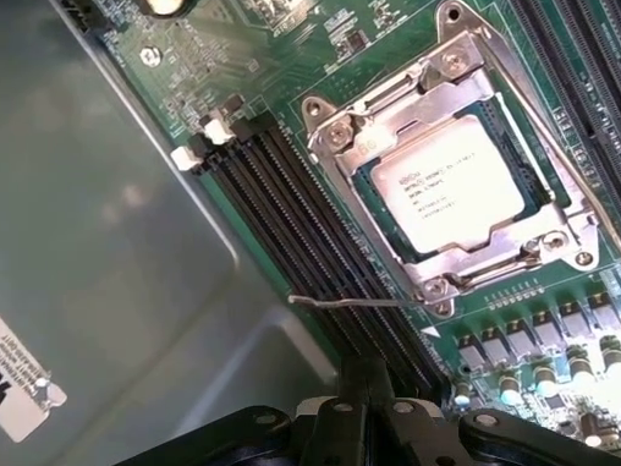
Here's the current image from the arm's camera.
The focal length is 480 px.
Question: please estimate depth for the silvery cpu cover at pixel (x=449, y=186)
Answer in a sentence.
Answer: From the lens, the silvery cpu cover at pixel (x=449, y=186) is about 16.3cm away.

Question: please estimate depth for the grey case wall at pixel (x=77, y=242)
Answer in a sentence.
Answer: From the lens, the grey case wall at pixel (x=77, y=242) is about 15.5cm away.

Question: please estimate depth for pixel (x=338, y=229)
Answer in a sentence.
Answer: From the lens, pixel (x=338, y=229) is about 19.0cm away.

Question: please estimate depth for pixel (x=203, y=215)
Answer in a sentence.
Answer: From the lens, pixel (x=203, y=215) is about 20.5cm away.

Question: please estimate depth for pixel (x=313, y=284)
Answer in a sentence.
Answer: From the lens, pixel (x=313, y=284) is about 20.9cm away.

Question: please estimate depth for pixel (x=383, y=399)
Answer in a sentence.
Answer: From the lens, pixel (x=383, y=399) is about 11.8cm away.

